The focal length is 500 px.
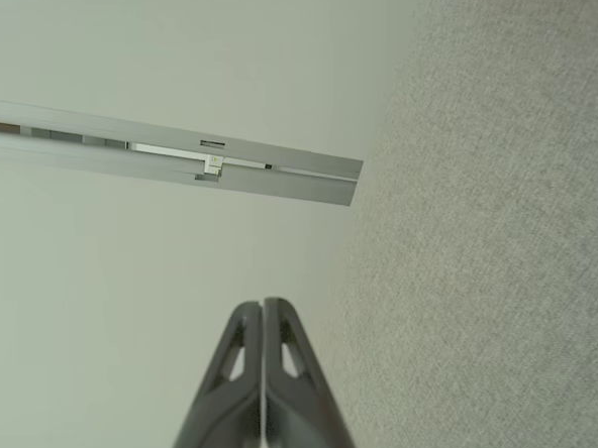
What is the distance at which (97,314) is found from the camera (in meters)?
0.83

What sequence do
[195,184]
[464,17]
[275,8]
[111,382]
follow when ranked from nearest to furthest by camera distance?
1. [464,17]
2. [275,8]
3. [195,184]
4. [111,382]

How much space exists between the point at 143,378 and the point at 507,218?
83.8 centimetres

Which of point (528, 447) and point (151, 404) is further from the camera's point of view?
point (151, 404)

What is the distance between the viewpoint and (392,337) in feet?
1.02

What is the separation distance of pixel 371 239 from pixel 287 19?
398 mm

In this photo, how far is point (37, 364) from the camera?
2.825ft

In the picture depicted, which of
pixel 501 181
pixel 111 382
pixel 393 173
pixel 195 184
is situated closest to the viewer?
pixel 501 181

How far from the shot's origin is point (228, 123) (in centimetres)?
71.2

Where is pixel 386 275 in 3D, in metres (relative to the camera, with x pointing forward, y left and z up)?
(0.333, -0.057, -0.035)

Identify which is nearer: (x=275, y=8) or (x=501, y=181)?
(x=501, y=181)

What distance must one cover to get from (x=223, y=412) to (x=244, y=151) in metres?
0.68

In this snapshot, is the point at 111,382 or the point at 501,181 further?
the point at 111,382

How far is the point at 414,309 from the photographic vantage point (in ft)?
0.95

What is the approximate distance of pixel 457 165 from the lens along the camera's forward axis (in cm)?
27.5

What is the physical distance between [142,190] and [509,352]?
0.63m

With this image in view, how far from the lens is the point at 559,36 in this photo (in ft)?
0.72

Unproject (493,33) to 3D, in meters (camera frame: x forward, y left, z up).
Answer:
(0.267, -0.095, 0.093)

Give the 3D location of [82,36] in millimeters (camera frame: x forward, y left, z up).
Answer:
(632, 275, 238)

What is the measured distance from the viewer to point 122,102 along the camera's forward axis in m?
0.68

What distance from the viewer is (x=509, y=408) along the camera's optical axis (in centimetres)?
20.6

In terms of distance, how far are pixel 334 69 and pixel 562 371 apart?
577 millimetres

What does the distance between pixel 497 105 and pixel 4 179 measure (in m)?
0.69
